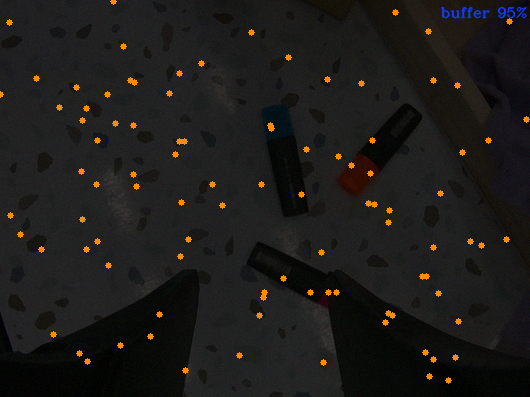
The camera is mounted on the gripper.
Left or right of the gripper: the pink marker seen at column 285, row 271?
To line up with the pink marker seen at column 285, row 271, the gripper must shift right.
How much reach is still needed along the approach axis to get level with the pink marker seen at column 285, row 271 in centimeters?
Ignoring sideways offset, the pink marker seen at column 285, row 271 is ahead of the fingertips along the approach axis by 10.6 centimetres.
